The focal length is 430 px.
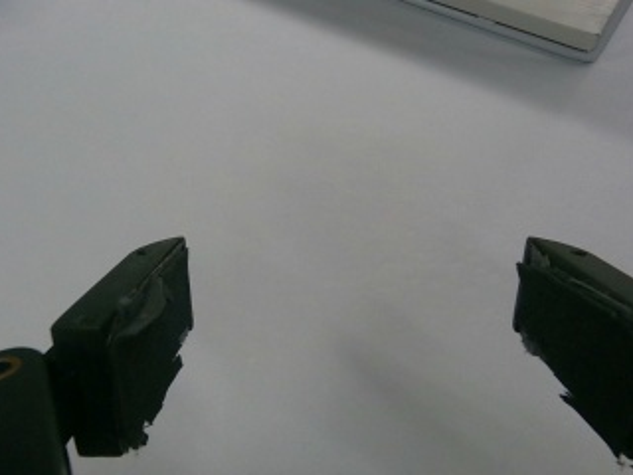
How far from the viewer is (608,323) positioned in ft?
0.228

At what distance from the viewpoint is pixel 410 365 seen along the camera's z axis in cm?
15.2

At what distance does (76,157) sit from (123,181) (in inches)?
1.24

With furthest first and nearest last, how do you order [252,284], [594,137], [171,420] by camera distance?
[594,137] > [252,284] > [171,420]

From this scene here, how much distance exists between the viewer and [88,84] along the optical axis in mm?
236

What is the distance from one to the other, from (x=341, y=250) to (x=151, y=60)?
0.533 feet

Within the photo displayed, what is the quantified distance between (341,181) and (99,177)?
11.4 cm

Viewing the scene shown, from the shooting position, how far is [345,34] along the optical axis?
24.2cm

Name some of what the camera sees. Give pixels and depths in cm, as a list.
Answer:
- rack (539, 20): 21.8 cm

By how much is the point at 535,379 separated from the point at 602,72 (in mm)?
165

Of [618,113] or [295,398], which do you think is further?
[618,113]

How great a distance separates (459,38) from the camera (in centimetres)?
23.5

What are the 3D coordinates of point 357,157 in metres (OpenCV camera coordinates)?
(0.019, -0.037, 0.199)

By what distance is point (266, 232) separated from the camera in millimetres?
182

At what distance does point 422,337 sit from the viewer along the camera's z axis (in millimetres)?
157

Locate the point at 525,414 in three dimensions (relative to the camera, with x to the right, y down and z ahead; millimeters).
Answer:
(69, 59, 142)

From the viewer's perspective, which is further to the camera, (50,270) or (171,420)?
(50,270)

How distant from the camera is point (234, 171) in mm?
200
